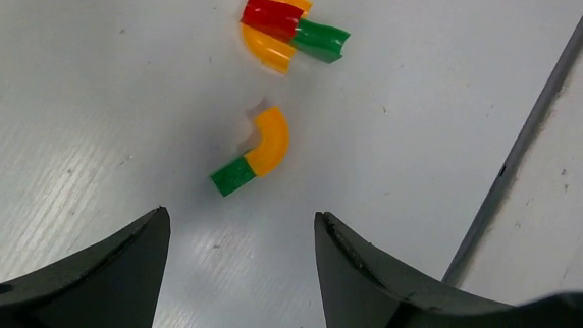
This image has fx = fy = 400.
Which way do we move the raised edge strip @ (523, 143) to line it up with the gripper, right or left in the photo? Answer: left
Express, in the camera's frame, the shift needed to bring the raised edge strip @ (523, 143) to the location of the green brick @ (232, 175): left/right, up/down, forward/back. Use m. Use signs: + is left and up and forward. Answer: [+0.23, -0.03, -0.07]
